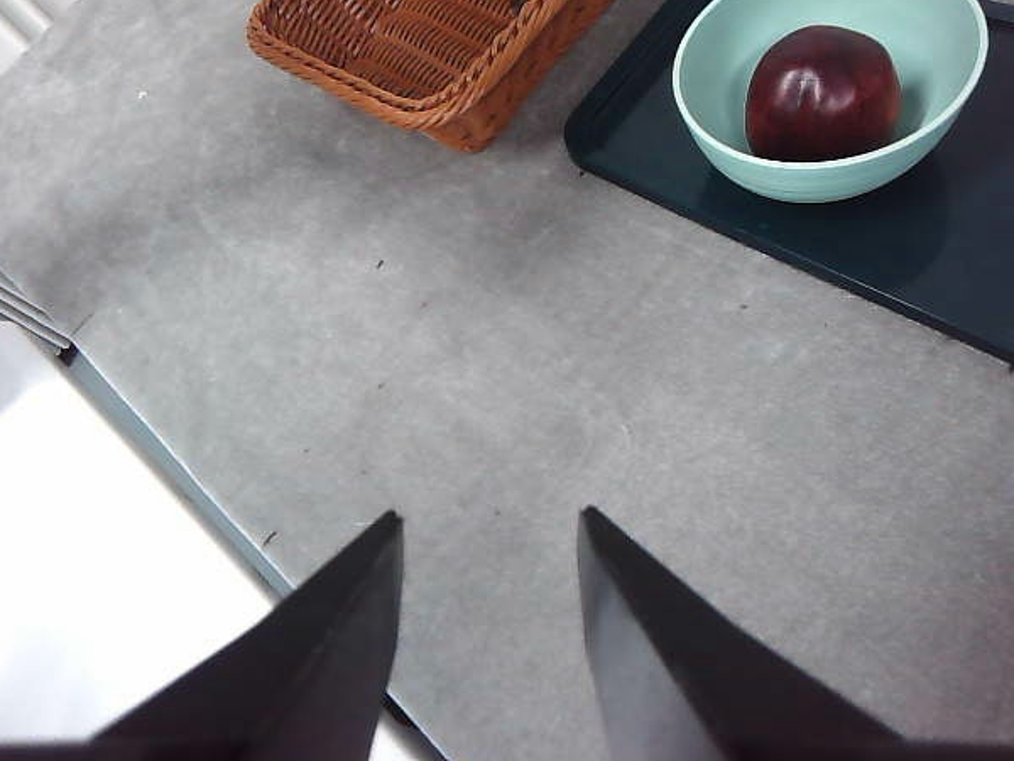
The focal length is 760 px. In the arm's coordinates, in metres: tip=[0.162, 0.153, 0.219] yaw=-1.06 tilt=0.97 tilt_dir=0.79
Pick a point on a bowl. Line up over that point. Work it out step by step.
Bowl: at (727, 51)
Spot straight below the gripper: (687, 698)
Offset right in the picture ≈ 0.063 m
Offset up in the picture ≈ 0.273 m
Picture right, in the arm's axes = (cos(yaw), sin(yaw)) = (cos(-1.06), sin(-1.06)) = (0.489, -0.872)
Picture up, in the arm's axes = (-sin(yaw), cos(yaw)) = (0.872, 0.489)
Move = offset right × picture right + offset up × picture up = 0.063 × (0.489, -0.872) + 0.273 × (0.872, 0.489) = (0.269, 0.079) m
Target = tip + move = (0.162, 0.153) + (0.269, 0.079) = (0.431, 0.232) m
Distance to move = √(0.269² + 0.079²) = 0.280 m
Lined up before the move (within 0.02 m)? 0.280 ≥ 0.02, so no
